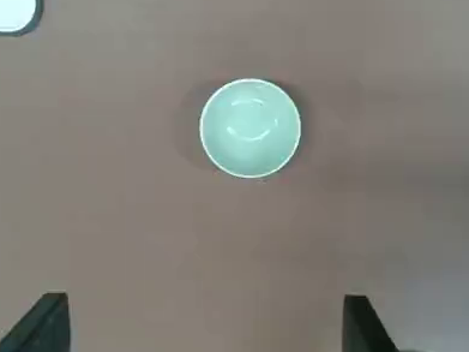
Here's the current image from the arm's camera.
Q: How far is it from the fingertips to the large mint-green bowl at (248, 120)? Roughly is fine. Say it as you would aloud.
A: seventeen inches
